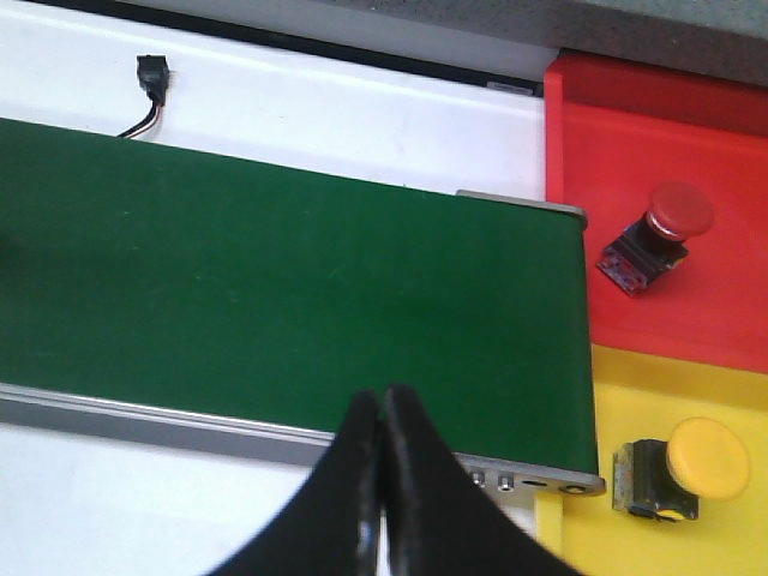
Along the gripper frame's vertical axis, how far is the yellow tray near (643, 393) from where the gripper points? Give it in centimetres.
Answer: 12.7 cm down.
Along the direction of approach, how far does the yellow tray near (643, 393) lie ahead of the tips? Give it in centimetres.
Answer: 22.2 cm.
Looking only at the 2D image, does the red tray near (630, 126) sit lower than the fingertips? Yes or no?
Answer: No.
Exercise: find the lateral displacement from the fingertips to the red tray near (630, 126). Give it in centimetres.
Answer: 19.8 cm to the right.
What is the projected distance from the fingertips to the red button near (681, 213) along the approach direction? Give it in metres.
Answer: 0.241 m.
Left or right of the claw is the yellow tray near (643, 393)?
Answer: Right.
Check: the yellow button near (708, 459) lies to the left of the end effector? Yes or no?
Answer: No.
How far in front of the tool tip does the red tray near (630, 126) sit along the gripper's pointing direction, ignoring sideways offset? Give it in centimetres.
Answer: 40.2 cm.
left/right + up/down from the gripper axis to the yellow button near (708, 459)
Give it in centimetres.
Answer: 14.7 cm to the right / 10.5 cm down.
